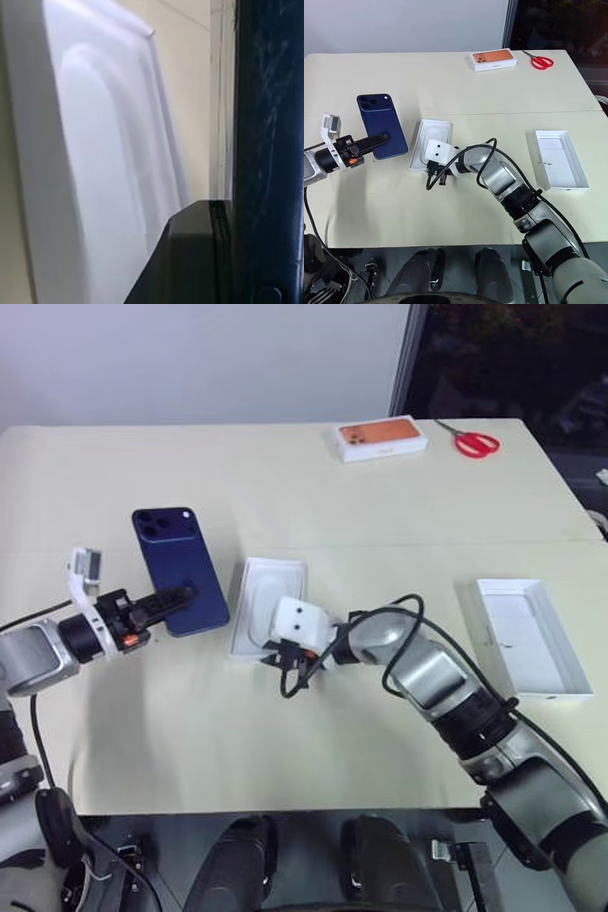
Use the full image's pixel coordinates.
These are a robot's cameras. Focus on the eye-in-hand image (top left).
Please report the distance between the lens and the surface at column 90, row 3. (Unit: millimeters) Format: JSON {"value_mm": 266}
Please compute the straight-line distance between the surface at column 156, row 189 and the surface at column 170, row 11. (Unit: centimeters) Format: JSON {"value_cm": 17.5}
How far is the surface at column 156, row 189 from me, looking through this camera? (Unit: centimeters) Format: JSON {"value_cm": 28.0}
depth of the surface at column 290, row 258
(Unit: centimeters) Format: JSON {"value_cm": 6.2}
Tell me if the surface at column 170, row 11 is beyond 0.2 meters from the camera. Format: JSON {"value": true}
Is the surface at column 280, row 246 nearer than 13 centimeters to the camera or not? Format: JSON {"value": true}
